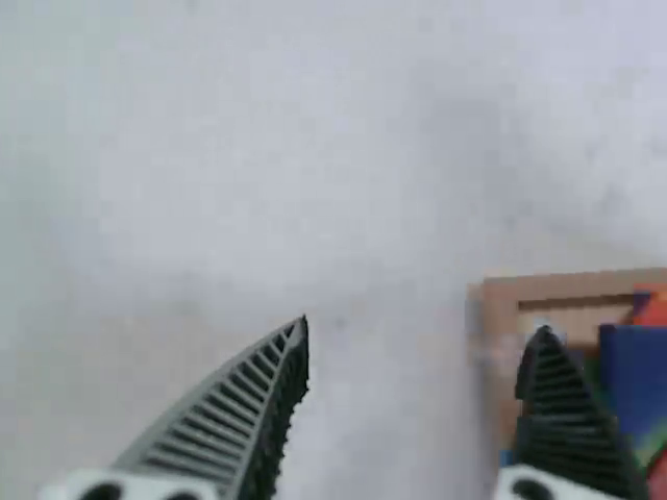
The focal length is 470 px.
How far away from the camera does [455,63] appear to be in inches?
8.05

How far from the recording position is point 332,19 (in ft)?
0.698

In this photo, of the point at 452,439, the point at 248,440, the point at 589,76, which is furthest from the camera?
the point at 589,76

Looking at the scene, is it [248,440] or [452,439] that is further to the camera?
[452,439]

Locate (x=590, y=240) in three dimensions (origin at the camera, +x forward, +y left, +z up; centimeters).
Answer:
(18.3, -9.9, 0.3)

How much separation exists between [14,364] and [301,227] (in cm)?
12.5

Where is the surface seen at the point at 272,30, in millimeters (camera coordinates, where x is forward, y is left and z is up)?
(214, 27, 98)

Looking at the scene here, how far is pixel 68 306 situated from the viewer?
0.623ft

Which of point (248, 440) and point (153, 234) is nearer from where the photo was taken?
point (248, 440)

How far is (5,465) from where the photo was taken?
0.177 metres

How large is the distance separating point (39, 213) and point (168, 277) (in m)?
0.065

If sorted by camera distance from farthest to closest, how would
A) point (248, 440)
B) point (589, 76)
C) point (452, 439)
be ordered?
1. point (589, 76)
2. point (452, 439)
3. point (248, 440)

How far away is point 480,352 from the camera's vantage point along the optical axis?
17.7 centimetres

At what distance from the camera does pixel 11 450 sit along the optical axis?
178mm

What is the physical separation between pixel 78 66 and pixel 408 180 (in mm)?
160

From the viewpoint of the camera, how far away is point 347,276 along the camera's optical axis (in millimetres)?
186

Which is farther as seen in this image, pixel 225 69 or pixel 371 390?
pixel 225 69

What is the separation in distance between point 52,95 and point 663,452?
0.277 m

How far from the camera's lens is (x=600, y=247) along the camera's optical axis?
0.595ft

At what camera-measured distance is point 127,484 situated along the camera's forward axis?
72 millimetres

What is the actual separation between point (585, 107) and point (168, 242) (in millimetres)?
181

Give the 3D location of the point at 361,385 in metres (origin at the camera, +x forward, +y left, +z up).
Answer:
(0.177, -0.010, -0.052)

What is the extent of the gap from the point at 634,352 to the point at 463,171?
0.089 metres
